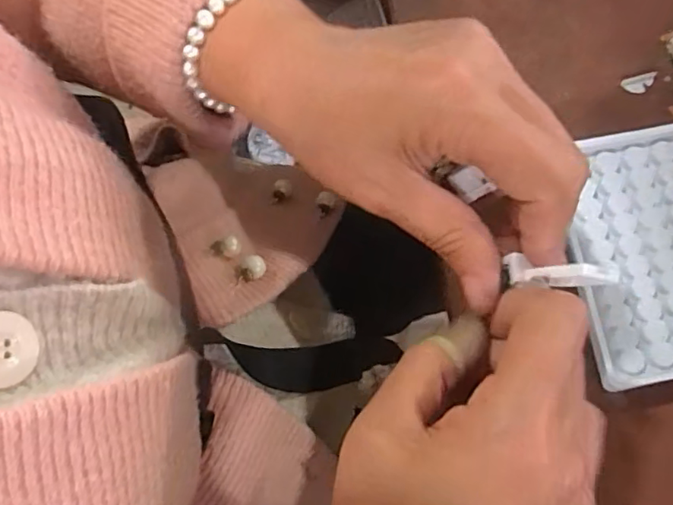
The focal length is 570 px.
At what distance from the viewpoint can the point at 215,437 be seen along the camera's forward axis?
319mm

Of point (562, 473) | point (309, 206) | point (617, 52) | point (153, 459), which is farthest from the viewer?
point (309, 206)

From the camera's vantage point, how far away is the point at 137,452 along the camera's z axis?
208mm

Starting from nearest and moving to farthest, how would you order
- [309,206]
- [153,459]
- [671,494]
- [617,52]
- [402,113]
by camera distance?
1. [402,113]
2. [153,459]
3. [671,494]
4. [617,52]
5. [309,206]

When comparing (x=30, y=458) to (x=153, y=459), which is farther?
(x=153, y=459)

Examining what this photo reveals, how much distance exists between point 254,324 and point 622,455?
0.748 ft

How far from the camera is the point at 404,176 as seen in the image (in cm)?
20.4

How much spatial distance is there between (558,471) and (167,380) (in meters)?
0.14

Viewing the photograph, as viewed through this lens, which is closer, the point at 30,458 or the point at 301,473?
the point at 30,458

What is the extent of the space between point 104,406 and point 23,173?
0.285 ft

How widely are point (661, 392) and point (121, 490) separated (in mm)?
271

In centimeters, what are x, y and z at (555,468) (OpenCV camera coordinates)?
(6.6, 6.5, 16.7)

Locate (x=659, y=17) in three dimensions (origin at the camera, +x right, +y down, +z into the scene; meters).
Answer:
(0.202, -0.147, 0.357)

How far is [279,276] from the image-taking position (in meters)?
0.39

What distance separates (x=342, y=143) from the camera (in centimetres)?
20.5

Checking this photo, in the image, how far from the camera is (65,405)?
0.18 m

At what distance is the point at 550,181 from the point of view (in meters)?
0.18

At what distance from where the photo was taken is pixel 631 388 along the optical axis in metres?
0.30

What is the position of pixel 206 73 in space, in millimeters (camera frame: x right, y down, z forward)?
(-54, -74, 242)

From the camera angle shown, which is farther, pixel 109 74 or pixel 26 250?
pixel 109 74

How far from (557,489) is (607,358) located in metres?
0.14

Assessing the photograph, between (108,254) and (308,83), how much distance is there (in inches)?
4.00

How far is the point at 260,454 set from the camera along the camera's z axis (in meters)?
0.34
